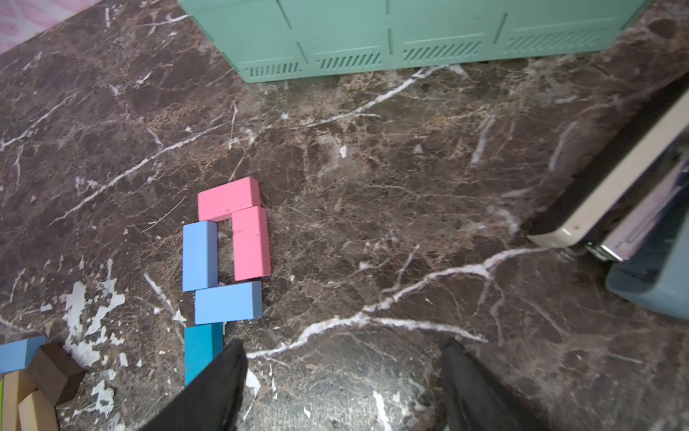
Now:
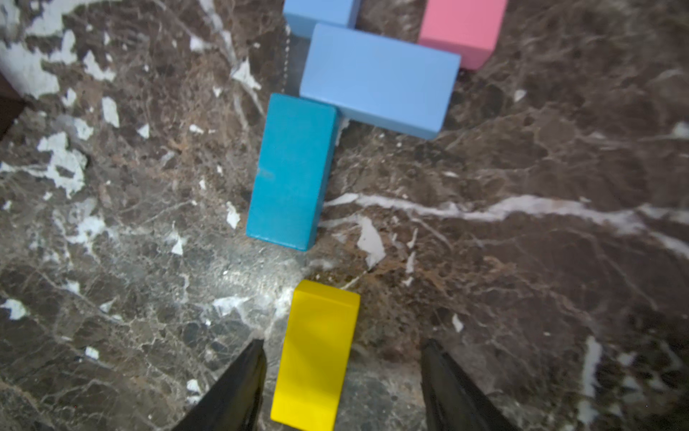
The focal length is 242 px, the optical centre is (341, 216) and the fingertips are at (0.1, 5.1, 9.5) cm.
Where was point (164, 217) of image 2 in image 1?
[153, 409]
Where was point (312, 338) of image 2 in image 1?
out of view
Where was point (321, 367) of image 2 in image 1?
out of view
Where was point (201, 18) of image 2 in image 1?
[157, 298]
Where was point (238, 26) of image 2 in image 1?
[172, 295]
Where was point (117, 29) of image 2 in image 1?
[123, 317]
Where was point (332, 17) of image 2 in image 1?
[200, 286]
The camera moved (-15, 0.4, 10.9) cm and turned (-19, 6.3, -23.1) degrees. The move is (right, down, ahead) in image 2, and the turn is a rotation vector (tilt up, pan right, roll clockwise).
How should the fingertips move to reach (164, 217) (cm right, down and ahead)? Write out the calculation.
In image 1: (153, 409)
Lens distortion: small
With the camera's turn undone = (153, 409) rotated by (19, -6.3, 23.1) degrees = (93, 232)
Parallax in x = 93 - 164 = -71 px
Pixels from centre = 93 - 341 = -248 px
Depth = (focal length * move right - pixels from centre * move ahead) / parallax = (242 * (-15) - (-248) * 10.9) / (-71) = (-3630 - (-2703.2)) / (-71) = -926.8 / (-71) = 13.1 cm
Right of the camera = (x - centre x) * depth / focal length = (164 - 341) * 13.1 / 242 = -9.6 cm
Down from the camera = (y - centre y) * depth / focal length = (217 - 216) * 13.1 / 242 = 0.1 cm
From the fingertips = (right, down, depth) - fingertips = (-9.6, 0.1, 13.1) - (0.1, 5.1, 9.5) = (-9.7, -5.0, 3.6) cm
Between the fingers? no
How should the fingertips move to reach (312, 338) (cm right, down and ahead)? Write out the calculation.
In image 1: out of view, so can't triangulate
Depth ≈ 10.9 cm
Right of the camera ≈ -1.3 cm
Down from the camera ≈ 5.1 cm
From the fingertips = (right, down, depth) - fingertips = (-1.3, 5.1, 10.9) - (0.1, 5.1, 9.5) = (-1.4, 0.0, 1.4) cm
Between the fingers? maybe
